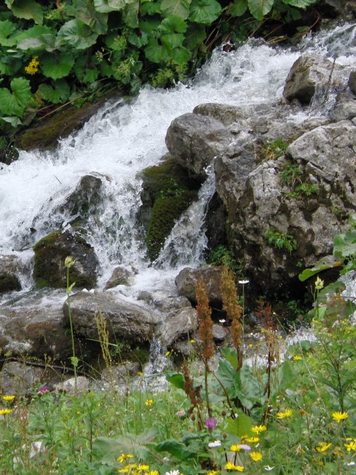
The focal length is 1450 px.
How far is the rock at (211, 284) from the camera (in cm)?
1038.3
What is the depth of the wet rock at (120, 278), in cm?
1129.7
